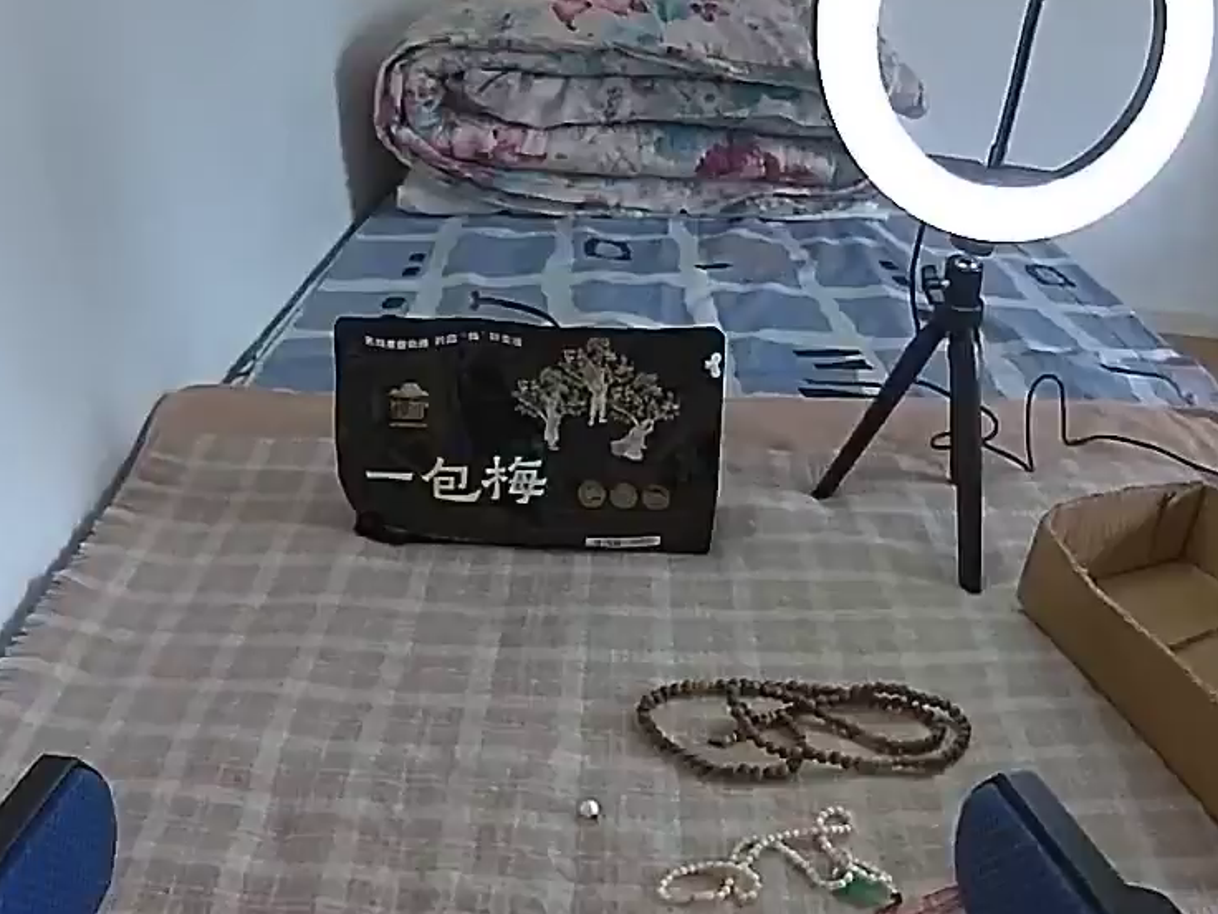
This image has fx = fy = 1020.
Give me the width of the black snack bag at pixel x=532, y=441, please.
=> about 14.0 cm
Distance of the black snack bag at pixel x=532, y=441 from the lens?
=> about 61.9 cm
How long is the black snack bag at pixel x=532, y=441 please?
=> about 23.6 cm
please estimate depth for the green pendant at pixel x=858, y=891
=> about 40.6 cm
